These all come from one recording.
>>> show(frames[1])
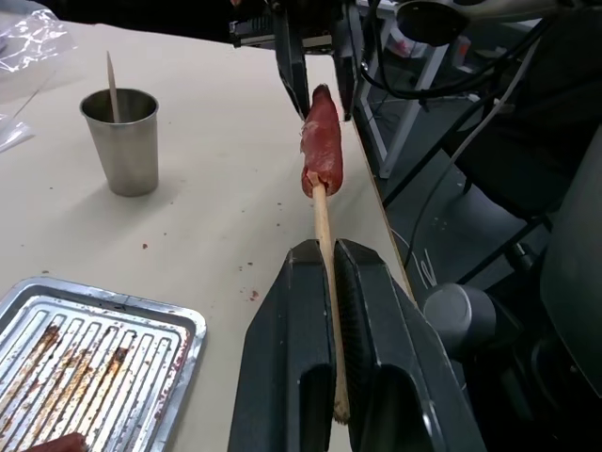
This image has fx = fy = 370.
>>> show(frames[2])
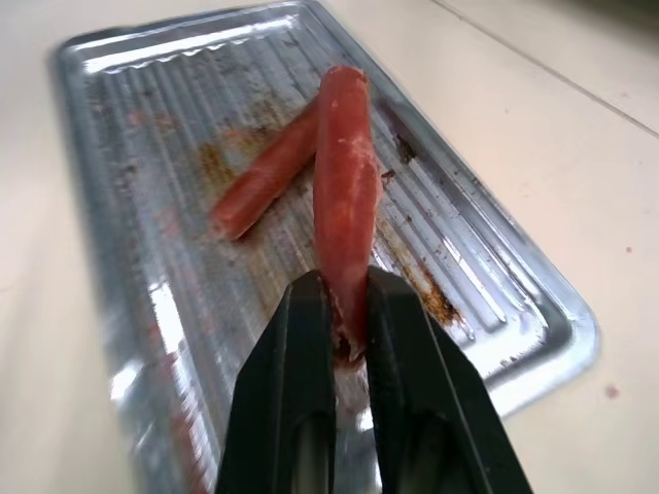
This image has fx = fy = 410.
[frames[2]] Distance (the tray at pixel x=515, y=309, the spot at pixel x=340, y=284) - 0.077m
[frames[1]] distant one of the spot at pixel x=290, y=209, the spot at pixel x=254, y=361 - the spot at pixel x=290, y=209
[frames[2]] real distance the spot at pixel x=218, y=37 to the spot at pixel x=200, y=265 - 0.133m
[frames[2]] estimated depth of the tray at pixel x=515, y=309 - 0.134m
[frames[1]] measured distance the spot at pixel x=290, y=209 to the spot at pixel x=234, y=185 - 0.064m
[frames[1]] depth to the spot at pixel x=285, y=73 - 0.207m
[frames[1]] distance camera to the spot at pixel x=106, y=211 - 0.329m
